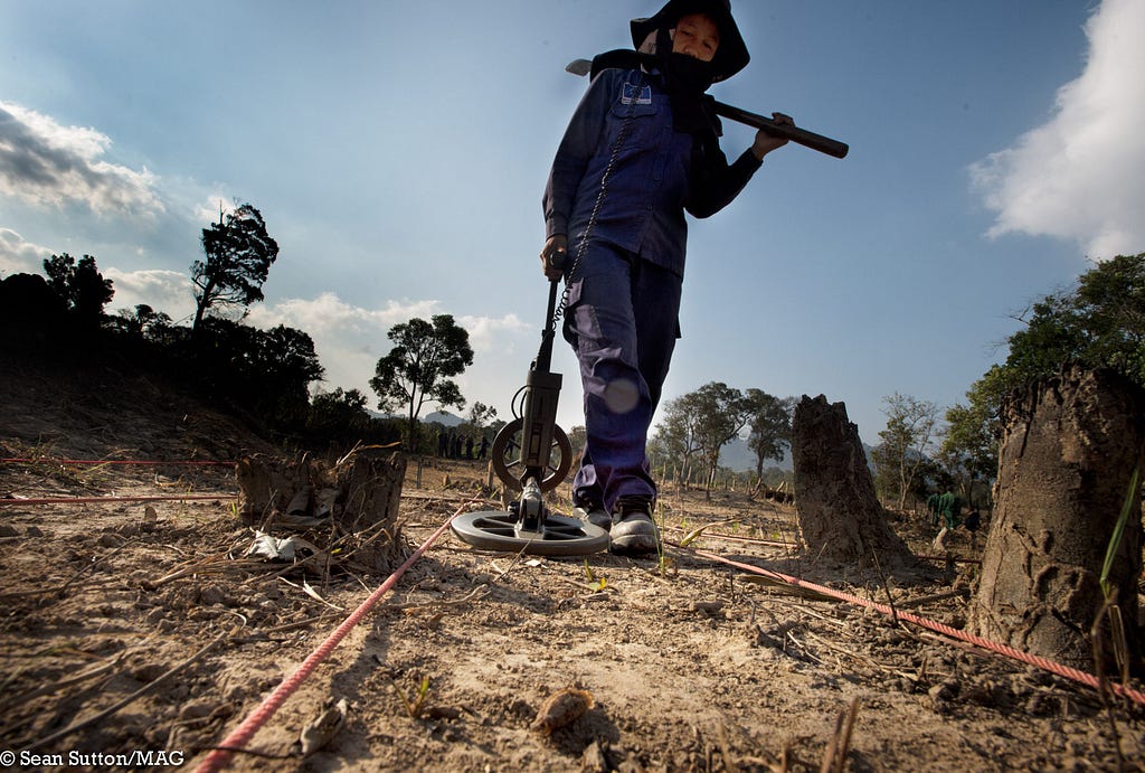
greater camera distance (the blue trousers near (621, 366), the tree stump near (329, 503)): the blue trousers
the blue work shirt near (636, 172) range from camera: 187.7 centimetres
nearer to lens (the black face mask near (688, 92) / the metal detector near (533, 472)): the metal detector
